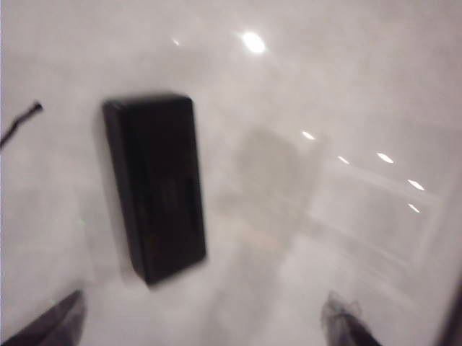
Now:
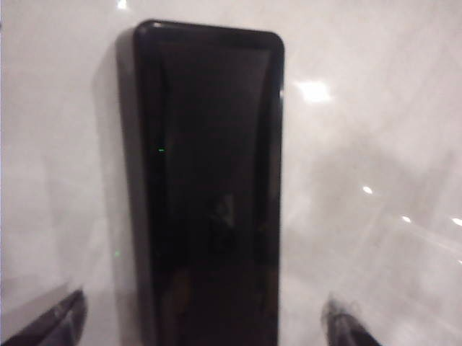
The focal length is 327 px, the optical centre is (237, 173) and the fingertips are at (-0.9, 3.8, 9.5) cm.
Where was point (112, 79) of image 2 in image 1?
[102, 130]
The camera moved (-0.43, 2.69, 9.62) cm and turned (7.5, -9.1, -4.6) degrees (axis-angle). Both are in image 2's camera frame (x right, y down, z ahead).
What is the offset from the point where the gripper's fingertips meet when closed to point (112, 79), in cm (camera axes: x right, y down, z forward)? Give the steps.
Match in image 1: (102, 130)
Lens distortion: small
Without the rotation = (102, 130) rotated by (-7.5, 9.1, 4.6) degrees = (162, 166)
Shift in y = 166 - 79 = 87 px
Pixels from centre = 166 - 173 = -7 px
Depth = (focal length × move down - pixels from centre × move ahead) / shift = (327 × 2.69 - (-7) × 9.62) / 87 = (879.63 - (-67.34)) / 87 = 946.97 / 87 = 10.9 cm
Right of the camera = (x - centre x) × depth / focal length = (112 - 237) × 10.9 / 327 = -4.2 cm
Down from the camera = (y - centre y) × depth / focal length = (79 - 173) × 10.9 / 327 = -3.1 cm
Offset = (right, down, depth) - fingertips = (-4.2, -3.1, 10.9) - (-0.9, 3.8, 9.5) = (-3.3, -6.9, 1.4) cm
Between the fingers? no
